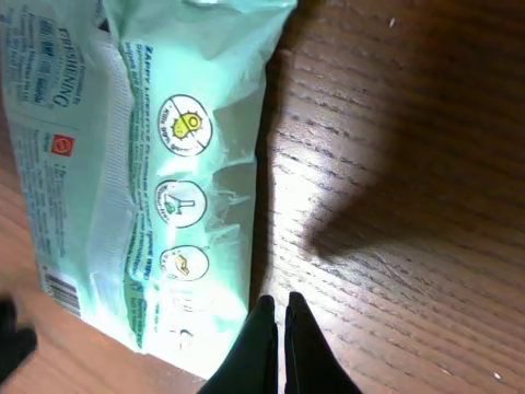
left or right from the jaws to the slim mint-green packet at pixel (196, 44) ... left
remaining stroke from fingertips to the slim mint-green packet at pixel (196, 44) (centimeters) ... 1.5
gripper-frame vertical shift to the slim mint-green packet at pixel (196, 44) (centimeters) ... up by 6.9
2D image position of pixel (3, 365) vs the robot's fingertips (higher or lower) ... lower
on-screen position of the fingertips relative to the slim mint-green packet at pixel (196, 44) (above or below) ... below
